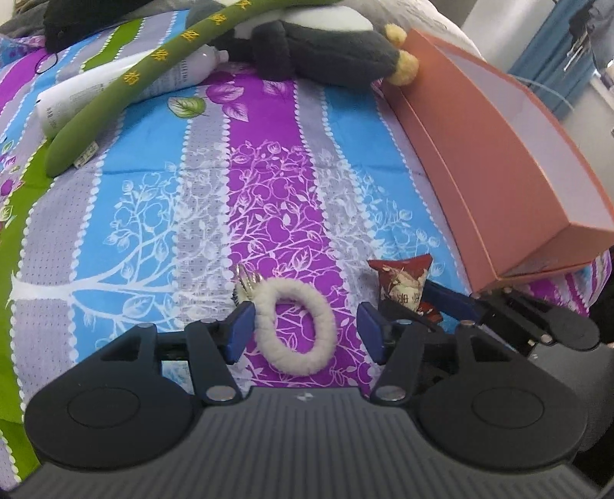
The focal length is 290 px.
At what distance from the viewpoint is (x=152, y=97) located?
0.261m

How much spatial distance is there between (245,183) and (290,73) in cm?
18.8

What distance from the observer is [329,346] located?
17.0 centimetres

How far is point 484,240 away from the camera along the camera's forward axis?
0.228 meters

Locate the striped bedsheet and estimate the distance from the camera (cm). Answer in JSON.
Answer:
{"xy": [268, 192], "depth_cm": 23.4}

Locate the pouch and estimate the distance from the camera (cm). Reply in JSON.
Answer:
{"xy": [403, 280], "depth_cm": 18.7}

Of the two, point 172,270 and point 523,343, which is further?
point 172,270

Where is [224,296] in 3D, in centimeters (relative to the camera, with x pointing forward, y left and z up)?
(18.6, 5.5, -3.7)

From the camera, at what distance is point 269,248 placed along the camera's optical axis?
0.212m

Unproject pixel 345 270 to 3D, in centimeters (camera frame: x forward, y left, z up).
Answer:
(21.3, -2.9, -2.2)

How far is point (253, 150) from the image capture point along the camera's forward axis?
0.256m

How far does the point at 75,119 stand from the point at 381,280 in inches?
12.18

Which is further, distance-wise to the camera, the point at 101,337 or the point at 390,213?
the point at 390,213

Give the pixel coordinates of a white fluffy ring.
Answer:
(294, 326)

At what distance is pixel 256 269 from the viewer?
201 millimetres

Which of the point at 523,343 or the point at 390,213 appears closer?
the point at 523,343

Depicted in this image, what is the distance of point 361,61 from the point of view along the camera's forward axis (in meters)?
0.279

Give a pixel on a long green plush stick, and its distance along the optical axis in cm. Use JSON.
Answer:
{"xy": [153, 76], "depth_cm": 21.8}

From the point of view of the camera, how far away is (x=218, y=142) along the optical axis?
252 mm

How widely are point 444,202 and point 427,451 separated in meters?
0.284

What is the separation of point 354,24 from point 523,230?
29.8 cm

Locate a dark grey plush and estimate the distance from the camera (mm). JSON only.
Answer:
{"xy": [325, 49], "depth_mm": 278}

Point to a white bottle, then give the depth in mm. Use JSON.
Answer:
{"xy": [96, 92], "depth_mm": 203}
